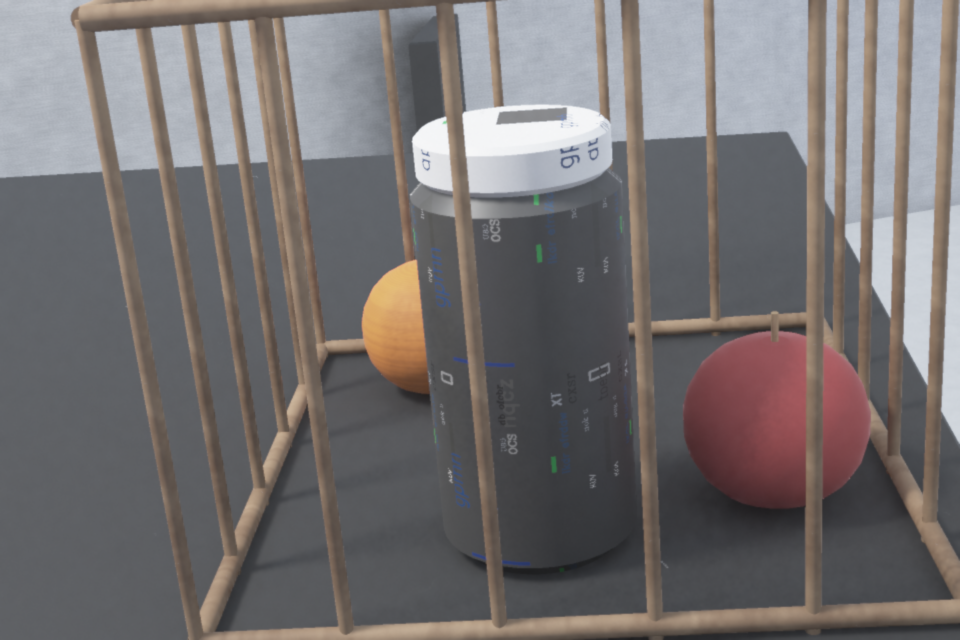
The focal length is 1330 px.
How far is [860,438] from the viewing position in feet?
1.451

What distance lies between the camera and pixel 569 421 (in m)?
0.412

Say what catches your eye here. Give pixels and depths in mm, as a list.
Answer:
- jar (531, 334): 400 mm

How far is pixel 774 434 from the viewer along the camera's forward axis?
432 millimetres

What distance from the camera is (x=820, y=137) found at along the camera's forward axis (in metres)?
0.340

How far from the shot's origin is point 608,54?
345.8cm

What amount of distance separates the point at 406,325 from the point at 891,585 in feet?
0.733

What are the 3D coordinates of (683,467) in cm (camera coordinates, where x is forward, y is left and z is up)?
(49.8, -7.6, -5.5)

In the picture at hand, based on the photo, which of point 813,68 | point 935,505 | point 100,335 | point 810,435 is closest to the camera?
point 813,68

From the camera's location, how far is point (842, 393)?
43.8cm

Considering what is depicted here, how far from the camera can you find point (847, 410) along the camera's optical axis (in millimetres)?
437

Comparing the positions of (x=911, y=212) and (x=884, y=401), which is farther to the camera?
(x=911, y=212)

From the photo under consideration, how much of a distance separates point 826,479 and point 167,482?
212 millimetres

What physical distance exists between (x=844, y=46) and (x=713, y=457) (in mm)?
182

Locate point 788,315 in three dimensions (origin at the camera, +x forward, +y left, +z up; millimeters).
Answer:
(613, -142, 2)

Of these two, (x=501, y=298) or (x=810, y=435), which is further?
(x=501, y=298)

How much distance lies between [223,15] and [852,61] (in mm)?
3556

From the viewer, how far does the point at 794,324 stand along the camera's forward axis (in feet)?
2.009
